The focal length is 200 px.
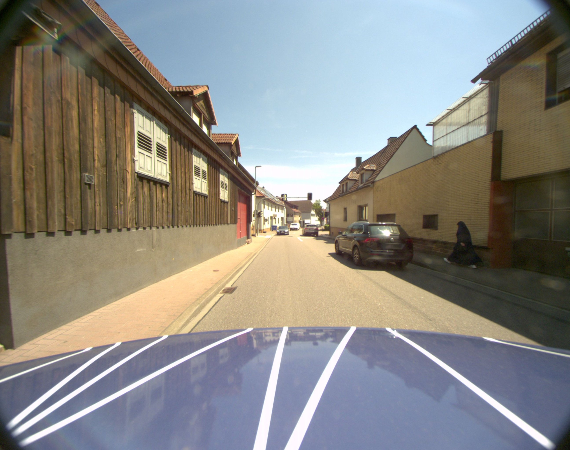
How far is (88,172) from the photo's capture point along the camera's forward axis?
10.2 feet

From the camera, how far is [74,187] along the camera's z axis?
2.90 metres

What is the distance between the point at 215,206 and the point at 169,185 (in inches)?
127

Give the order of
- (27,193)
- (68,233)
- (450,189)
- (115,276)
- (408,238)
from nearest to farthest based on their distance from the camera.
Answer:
(27,193) → (68,233) → (115,276) → (408,238) → (450,189)

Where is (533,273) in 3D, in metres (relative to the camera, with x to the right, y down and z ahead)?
(7.13, 1.34, 5.77)

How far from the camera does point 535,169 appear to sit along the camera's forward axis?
5.43 metres

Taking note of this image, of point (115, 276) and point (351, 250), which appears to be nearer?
point (115, 276)

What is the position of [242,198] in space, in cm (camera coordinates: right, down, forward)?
(-321, -212, 1461)

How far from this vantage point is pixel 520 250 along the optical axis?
614 cm

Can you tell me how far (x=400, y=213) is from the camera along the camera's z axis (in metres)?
11.4

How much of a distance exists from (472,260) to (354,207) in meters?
12.4

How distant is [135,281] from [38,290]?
5.35 ft

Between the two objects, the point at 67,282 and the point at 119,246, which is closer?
the point at 67,282

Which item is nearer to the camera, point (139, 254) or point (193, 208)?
point (139, 254)

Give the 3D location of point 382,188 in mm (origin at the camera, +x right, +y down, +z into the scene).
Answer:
(6449, -2555, 13316)

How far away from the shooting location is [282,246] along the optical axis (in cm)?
1493

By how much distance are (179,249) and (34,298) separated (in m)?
3.37

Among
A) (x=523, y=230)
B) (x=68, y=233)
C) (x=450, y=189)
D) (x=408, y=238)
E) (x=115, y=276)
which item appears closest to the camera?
(x=68, y=233)

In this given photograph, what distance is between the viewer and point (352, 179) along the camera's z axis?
19.6 m

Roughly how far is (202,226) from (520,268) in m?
10.4

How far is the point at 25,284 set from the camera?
94.8 inches

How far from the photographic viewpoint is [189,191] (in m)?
6.26

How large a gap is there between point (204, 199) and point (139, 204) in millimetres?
3037
